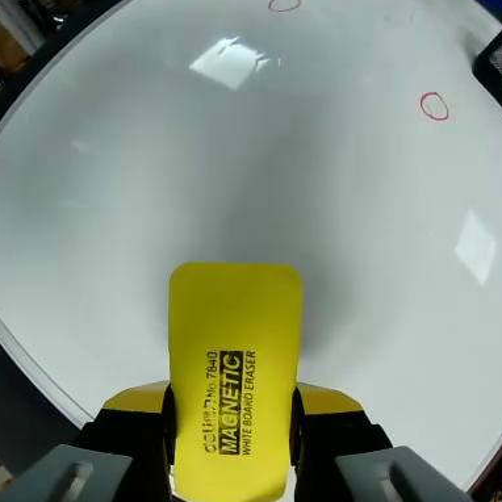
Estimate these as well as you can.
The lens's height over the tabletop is 0.151 m.
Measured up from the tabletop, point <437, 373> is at 0.000 m.
